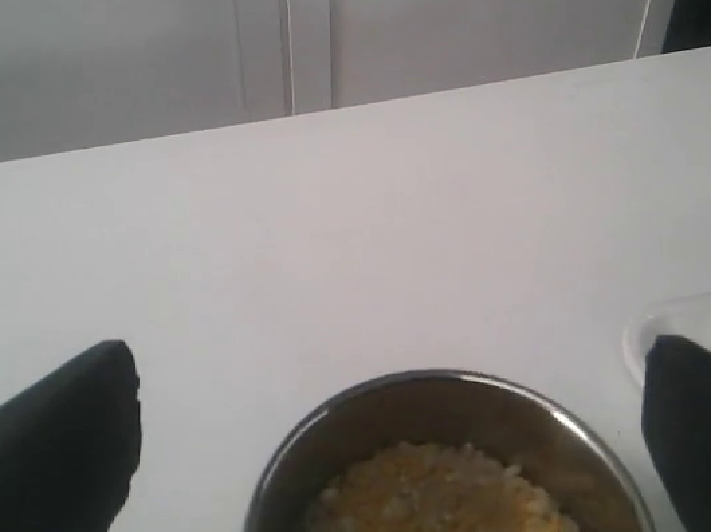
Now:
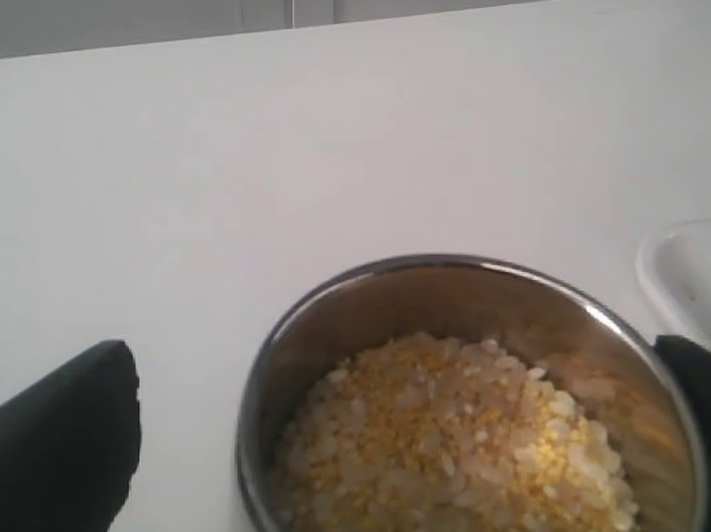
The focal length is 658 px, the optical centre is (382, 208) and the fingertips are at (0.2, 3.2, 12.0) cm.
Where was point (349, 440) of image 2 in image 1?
out of view
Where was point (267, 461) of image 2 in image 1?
out of view
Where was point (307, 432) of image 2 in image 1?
out of view
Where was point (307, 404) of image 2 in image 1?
[303, 525]
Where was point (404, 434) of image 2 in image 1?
out of view
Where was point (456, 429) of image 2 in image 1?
out of view
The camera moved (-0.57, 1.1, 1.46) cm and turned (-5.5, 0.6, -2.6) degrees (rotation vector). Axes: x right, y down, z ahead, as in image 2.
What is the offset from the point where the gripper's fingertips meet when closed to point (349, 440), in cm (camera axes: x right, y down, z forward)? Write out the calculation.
Match in image 1: out of view, so can't triangulate
Estimated depth ≈ 11.0 cm
Right of the camera = (x - centre x) × depth / focal length = (349 - 382) × 11.0 / 658 = -0.6 cm
Down from the camera = (y - centre y) × depth / focal length = (440 - 208) × 11.0 / 658 = 3.9 cm
From the fingertips = (right, down, depth) - fingertips = (-0.6, 3.9, 11.0) - (0.2, 3.2, 12.0) = (-0.8, 0.7, -1.0) cm
Between the fingers? yes
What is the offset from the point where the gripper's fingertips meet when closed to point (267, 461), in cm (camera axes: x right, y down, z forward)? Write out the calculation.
Match in image 1: out of view, so can't triangulate
Estimated depth ≈ 10.6 cm
Right of the camera = (x - centre x) × depth / focal length = (267 - 382) × 10.6 / 658 = -1.9 cm
Down from the camera = (y - centre y) × depth / focal length = (461 - 208) × 10.6 / 658 = 4.1 cm
From the fingertips = (right, down, depth) - fingertips = (-1.9, 4.1, 10.6) - (0.2, 3.2, 12.0) = (-2.1, 0.9, -1.4) cm
Between the fingers? yes
